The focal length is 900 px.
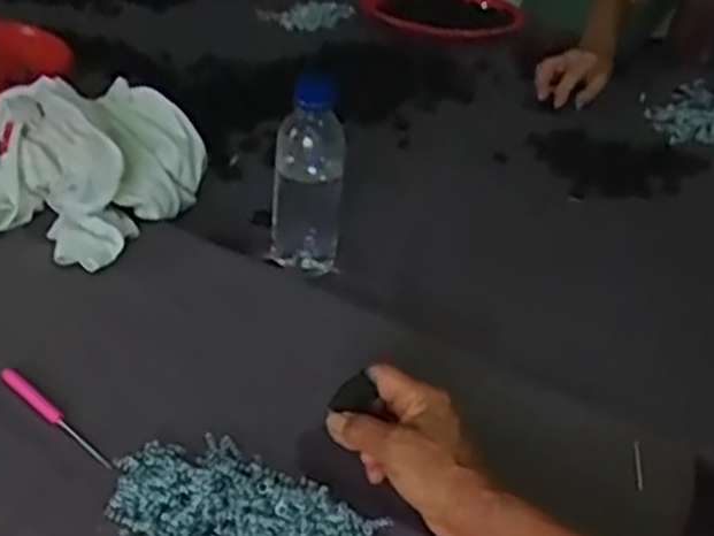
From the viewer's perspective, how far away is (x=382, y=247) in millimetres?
1106

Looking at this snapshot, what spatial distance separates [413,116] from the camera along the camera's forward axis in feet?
3.759

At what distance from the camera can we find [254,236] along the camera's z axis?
866 mm

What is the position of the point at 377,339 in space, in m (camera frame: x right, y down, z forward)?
(0.016, 0.055, 0.691)

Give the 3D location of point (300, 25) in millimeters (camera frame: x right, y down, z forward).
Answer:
(-96, -414, 1528)

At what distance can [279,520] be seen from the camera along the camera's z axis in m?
0.526

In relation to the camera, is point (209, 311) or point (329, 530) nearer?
point (329, 530)

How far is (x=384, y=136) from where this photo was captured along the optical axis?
1.150 meters

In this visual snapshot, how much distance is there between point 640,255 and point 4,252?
64.4cm

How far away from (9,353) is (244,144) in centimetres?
50.3

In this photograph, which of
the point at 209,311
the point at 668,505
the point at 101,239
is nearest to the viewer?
the point at 668,505

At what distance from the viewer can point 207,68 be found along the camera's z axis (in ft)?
3.921

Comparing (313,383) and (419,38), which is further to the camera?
(419,38)

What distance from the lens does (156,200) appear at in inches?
32.23

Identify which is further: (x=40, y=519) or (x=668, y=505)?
(x=668, y=505)

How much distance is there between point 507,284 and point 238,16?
0.983 meters

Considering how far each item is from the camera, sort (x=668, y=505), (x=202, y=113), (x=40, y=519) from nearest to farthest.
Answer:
(x=40, y=519), (x=668, y=505), (x=202, y=113)

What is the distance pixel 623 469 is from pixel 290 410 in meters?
0.236

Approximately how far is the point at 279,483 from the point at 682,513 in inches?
11.03

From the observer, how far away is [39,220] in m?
0.810

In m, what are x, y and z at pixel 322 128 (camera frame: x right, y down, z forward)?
(-0.029, -0.118, 0.758)

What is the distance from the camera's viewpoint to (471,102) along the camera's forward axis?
118.7 centimetres

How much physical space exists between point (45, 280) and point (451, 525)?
0.396 metres
